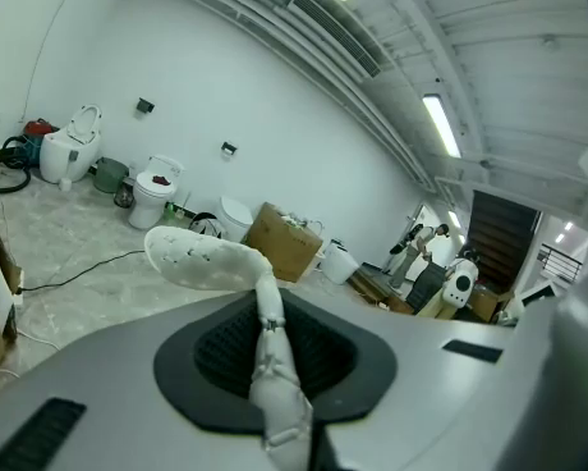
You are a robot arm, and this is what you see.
At what distance from the camera does the point at [280, 118] appear? [metres] Tell me briefly.
=> It's about 2.22 metres away.
How far does the camera sit from the point at [131, 197]? [metres] Tell me briefly.
=> 1.59 metres, roughly.
I'm trying to figure out how much farther back the point at [442, 146] is than the point at [189, 56]. Any idea? [metres] Tell me briefly.
=> 1.27 metres, approximately.
delta depth the point at [327, 72] vs the point at [216, 53]? [metres] Tell me briefly.
=> Just about 0.35 metres.
